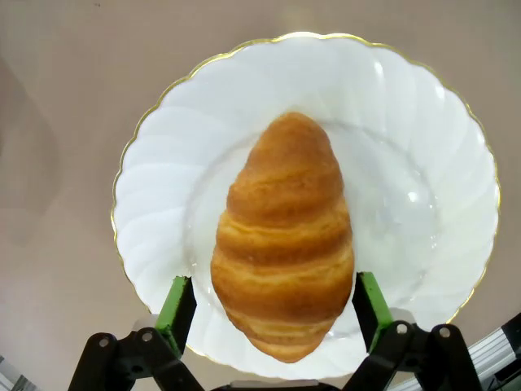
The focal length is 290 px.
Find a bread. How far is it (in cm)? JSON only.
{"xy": [282, 239], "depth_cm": 11.3}
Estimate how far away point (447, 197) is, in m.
0.129
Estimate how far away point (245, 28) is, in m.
0.115
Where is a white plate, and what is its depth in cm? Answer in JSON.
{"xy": [406, 147], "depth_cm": 12.1}
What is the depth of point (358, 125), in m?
0.120
